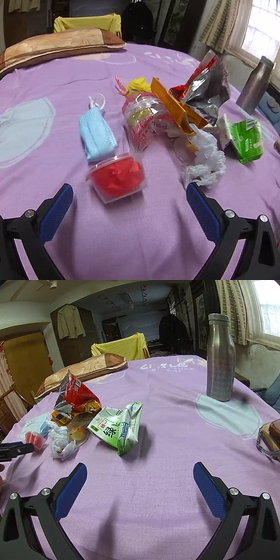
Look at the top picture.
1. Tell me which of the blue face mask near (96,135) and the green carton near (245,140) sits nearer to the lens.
the blue face mask
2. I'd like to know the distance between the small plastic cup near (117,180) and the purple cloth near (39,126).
16.3 cm
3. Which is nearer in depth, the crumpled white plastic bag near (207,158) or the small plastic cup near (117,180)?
the small plastic cup
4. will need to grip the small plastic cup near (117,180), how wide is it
4.6 cm
